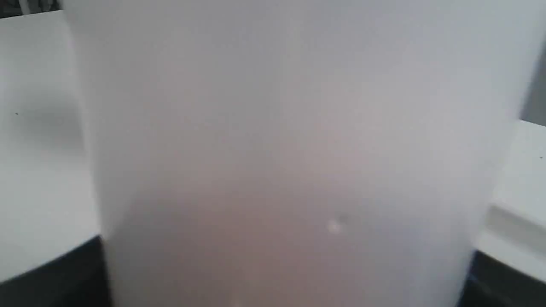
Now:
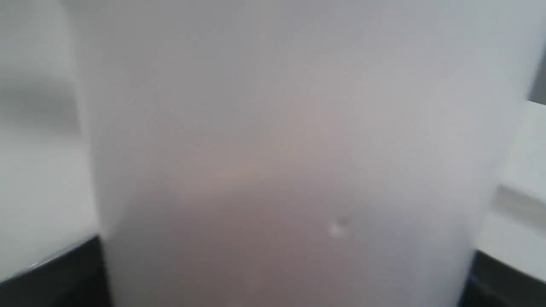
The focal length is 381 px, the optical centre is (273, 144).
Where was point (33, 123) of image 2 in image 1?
[68, 153]
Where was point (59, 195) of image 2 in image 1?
[93, 227]
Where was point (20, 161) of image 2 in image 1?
[56, 191]
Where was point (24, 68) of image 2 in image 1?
[59, 95]
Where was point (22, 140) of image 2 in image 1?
[58, 169]
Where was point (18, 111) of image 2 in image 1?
[54, 140]
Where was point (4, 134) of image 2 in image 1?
[41, 163]
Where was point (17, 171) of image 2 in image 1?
[54, 202]
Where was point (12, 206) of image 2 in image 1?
[49, 238]
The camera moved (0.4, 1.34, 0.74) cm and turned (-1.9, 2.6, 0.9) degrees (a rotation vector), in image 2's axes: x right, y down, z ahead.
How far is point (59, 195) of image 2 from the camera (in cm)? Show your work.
In image 1: (93, 227)
Lens distortion: small
Corrected for the turn = (93, 227) rotated by (1.9, -2.6, -0.9) degrees = (74, 219)
Disparity in y = 219 - 195 = 24 px
Pixels from centre = 219 - 144 = 75 px
Depth = (focal length * move down - pixels from centre * move ahead) / disparity = (381 * 1.34 - 75 * 0.74) / 24 = (510.54 - 55.5) / 24 = 455.04 / 24 = 19.0 cm
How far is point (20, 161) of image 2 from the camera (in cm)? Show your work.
In image 1: (56, 191)
Lens distortion: small
Corrected for the turn = (56, 191) rotated by (1.9, -2.6, -0.9) degrees = (34, 183)
Disparity in y = 183 - 161 = 22 px
Pixels from centre = 183 - 144 = 39 px
Depth = (focal length * move down - pixels from centre * move ahead) / disparity = (381 * 1.34 - 39 * 0.74) / 22 = (510.54 - 28.86) / 22 = 481.68 / 22 = 21.9 cm
